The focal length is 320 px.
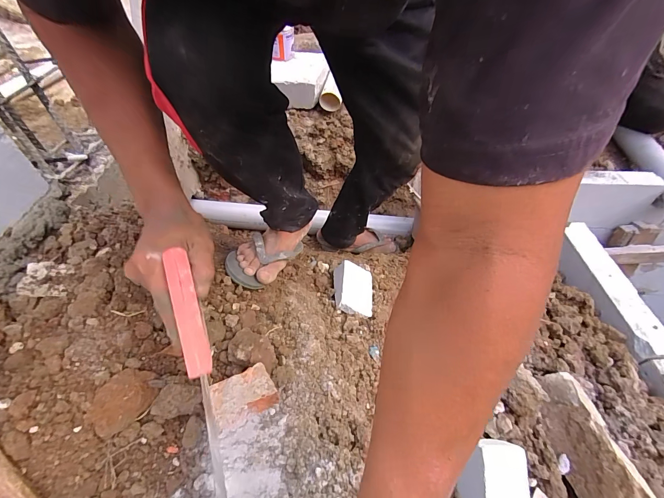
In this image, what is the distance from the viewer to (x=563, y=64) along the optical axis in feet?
0.40

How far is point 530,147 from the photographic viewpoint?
0.14 metres

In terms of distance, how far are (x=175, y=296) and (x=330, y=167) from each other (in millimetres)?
866

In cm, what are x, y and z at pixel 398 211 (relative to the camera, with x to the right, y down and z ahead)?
(24.1, -13.5, 114.1)

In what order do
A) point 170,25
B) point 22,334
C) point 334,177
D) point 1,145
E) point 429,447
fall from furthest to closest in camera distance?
point 334,177 → point 1,145 → point 22,334 → point 170,25 → point 429,447

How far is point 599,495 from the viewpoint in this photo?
16.52 inches

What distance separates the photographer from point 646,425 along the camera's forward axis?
19.92 inches

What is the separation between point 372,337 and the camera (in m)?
0.57

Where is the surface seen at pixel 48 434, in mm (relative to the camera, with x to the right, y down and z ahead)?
(-280, 184, 315)

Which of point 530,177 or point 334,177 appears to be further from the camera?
point 334,177

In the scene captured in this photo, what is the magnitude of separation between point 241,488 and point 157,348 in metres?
0.19

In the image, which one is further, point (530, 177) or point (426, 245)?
point (426, 245)

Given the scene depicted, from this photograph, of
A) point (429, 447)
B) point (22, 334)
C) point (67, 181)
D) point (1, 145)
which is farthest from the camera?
point (67, 181)

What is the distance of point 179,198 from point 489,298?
319mm

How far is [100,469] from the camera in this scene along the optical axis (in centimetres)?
32.0

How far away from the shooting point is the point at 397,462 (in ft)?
0.64

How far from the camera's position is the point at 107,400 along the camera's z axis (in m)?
0.34

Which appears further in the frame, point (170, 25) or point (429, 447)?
point (170, 25)

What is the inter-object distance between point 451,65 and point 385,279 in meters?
0.62

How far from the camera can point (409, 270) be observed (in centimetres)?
20.8

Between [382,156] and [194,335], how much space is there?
49.7cm

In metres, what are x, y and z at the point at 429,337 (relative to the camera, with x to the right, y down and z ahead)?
(0.057, 0.051, 0.185)

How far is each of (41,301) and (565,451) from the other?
0.77 metres
